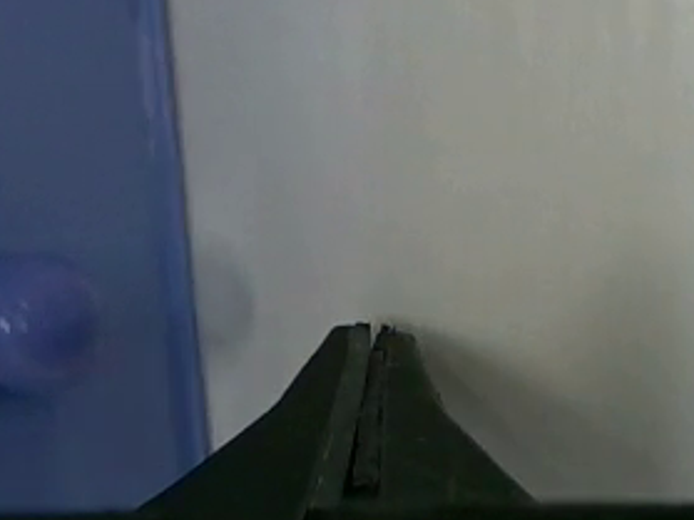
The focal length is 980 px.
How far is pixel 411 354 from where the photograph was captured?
0.13 metres

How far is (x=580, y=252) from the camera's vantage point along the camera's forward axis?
5.31 inches

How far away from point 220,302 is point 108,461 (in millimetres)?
32

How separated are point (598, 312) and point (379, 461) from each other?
0.175 feet

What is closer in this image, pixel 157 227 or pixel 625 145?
pixel 625 145

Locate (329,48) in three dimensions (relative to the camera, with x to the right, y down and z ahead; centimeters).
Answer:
(-0.3, -3.3, 15.1)

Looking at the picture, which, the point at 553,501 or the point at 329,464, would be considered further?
the point at 553,501

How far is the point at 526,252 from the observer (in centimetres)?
13.9

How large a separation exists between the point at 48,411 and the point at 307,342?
4.1 centimetres

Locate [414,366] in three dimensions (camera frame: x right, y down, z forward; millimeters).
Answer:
(9, 14, 126)

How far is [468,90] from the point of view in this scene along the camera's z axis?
0.459ft

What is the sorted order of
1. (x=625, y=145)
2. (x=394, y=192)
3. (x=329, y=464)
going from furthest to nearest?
(x=394, y=192) > (x=625, y=145) > (x=329, y=464)

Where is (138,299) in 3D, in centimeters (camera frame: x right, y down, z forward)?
(-3.4, 0.6, 16.2)

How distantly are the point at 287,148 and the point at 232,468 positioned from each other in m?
0.07

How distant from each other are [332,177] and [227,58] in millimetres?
28

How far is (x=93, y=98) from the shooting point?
0.15 metres

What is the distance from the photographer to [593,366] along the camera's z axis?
0.14 meters

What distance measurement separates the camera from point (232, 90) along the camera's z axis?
6.40 inches

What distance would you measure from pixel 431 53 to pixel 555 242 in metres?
0.03

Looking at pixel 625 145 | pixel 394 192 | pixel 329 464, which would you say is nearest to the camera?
pixel 329 464

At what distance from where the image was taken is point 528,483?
14.5 cm

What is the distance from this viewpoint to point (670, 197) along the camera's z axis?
0.417ft

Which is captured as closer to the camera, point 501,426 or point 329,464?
point 329,464
